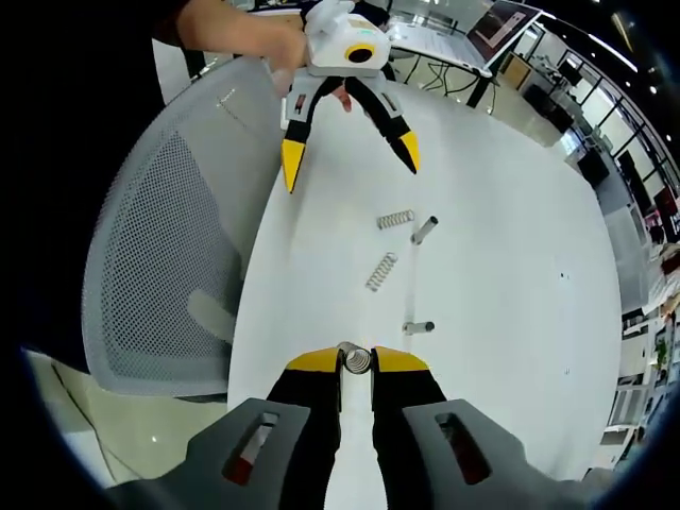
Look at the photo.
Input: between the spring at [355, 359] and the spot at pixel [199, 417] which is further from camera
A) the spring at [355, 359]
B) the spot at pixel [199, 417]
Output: B) the spot at pixel [199, 417]
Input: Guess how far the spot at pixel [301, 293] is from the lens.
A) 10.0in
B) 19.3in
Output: A) 10.0in
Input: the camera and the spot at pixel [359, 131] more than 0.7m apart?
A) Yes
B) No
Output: B) No
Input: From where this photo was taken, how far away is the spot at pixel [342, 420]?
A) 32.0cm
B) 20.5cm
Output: B) 20.5cm
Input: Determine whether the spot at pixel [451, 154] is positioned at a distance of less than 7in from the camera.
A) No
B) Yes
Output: A) No
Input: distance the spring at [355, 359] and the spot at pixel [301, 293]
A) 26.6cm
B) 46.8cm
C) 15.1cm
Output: C) 15.1cm
